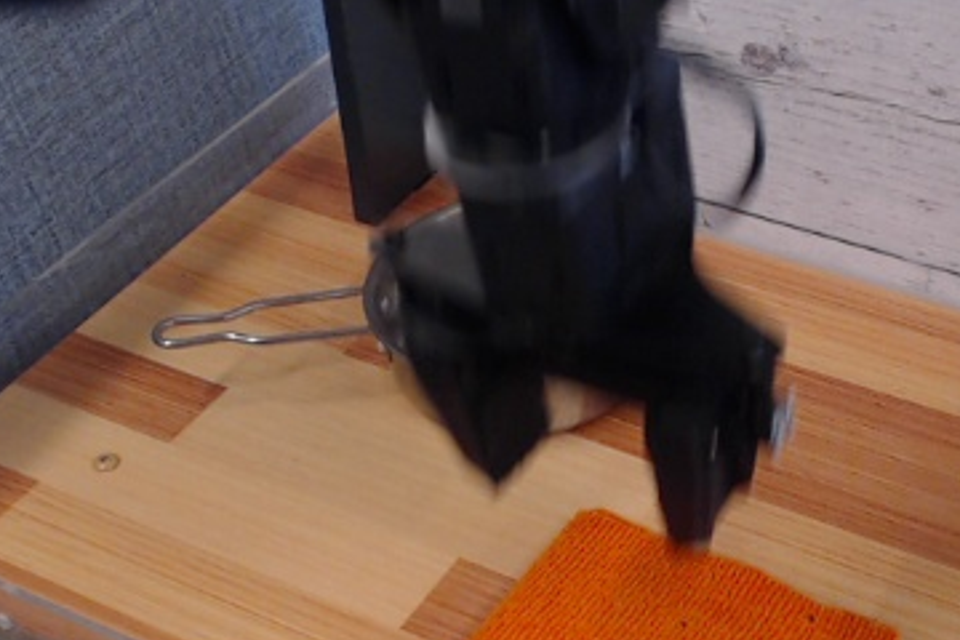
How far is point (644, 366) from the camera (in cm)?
35.8
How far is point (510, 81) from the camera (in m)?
0.297
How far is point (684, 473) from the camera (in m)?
0.352
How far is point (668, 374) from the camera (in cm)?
35.6
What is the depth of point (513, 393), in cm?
39.8
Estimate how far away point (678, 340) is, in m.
0.336
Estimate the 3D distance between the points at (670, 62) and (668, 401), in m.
0.071
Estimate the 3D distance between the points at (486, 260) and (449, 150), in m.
0.032
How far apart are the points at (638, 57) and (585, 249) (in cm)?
4.0
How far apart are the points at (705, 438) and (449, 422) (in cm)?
7.7
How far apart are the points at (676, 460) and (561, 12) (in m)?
0.101
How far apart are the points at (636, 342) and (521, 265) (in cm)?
2.8
